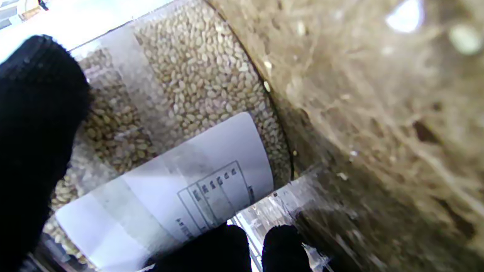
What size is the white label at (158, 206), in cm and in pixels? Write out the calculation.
Actual size ≈ 6.0 cm
Opposite edges: (80, 250), (263, 148)
Size in the image = sqrt((263 - 80)^2 + (250 - 148)^2) = 210 px
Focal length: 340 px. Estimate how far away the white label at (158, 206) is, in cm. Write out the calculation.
Distance from the camera = focal length * actual size / size in the image = 340 * 6.0 / 210 = 9.7 cm
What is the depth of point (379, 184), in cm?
6.9
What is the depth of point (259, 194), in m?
0.11
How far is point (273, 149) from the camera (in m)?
0.10
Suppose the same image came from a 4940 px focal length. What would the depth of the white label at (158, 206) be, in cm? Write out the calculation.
Distance from the camera = focal length * actual size / size in the image = 4940 * 6.0 / 210 = 141.1 cm
